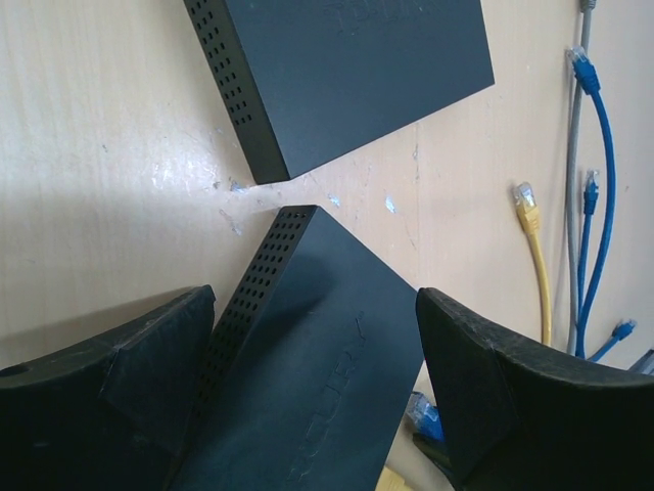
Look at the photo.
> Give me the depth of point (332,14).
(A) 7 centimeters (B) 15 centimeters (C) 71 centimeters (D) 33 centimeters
(B)
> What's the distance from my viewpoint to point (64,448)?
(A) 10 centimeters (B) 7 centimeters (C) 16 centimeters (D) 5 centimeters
(B)
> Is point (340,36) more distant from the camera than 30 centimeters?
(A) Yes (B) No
(B)
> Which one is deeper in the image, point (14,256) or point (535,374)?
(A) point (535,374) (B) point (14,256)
(B)
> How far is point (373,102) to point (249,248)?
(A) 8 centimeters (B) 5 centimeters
(A)
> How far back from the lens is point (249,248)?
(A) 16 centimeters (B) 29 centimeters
(A)
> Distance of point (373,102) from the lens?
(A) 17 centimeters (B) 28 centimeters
(A)
